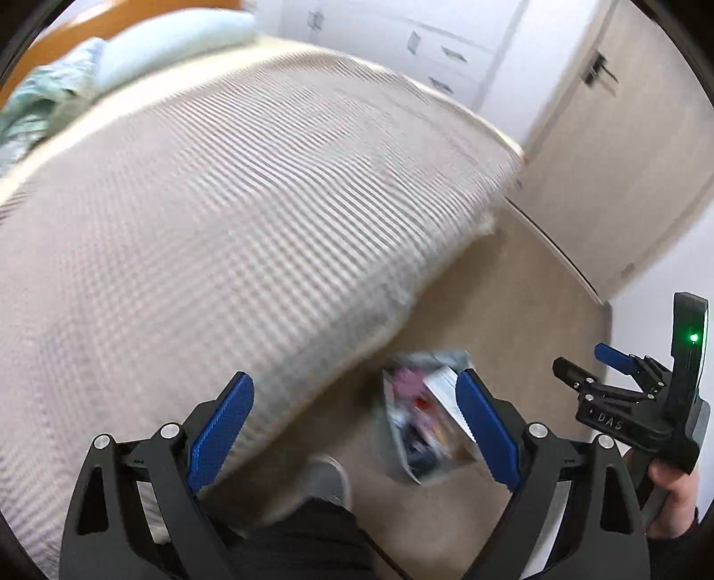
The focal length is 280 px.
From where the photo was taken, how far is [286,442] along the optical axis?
56.3cm

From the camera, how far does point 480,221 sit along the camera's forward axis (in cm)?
45.4

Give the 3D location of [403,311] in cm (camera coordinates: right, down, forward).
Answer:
(6.4, 1.4, 34.7)

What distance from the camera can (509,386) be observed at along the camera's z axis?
2.475ft

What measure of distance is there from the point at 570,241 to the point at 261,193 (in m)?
1.491

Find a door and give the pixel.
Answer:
[625, 156]

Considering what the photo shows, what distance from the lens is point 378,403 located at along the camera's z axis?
25.85 inches

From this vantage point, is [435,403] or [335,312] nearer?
[335,312]

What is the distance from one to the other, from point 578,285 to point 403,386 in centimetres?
127.2

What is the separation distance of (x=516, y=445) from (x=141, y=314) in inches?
10.90

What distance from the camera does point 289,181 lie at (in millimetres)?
321

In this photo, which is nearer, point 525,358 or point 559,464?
point 559,464

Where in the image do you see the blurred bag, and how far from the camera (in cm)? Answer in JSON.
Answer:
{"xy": [401, 446], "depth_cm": 45.1}

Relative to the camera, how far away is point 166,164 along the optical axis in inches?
12.04

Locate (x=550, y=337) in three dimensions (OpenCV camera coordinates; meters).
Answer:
(0.795, 0.148, 0.889)

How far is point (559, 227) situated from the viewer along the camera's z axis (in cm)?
109.8

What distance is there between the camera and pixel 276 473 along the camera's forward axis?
517mm

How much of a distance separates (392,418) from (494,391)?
460mm

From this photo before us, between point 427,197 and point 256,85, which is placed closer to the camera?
point 427,197
